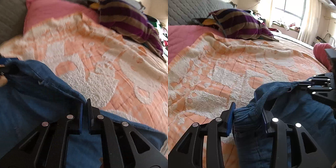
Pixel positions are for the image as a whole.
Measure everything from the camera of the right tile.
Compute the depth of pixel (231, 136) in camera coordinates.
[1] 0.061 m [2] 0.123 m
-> 2
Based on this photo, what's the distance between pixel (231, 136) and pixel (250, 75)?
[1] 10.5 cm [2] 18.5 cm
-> 2
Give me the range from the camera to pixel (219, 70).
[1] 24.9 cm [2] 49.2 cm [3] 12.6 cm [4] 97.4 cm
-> 1
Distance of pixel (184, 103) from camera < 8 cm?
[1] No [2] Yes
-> 1
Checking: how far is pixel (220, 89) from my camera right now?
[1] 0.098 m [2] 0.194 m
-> 2
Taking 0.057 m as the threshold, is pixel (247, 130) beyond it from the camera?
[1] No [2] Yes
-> 2
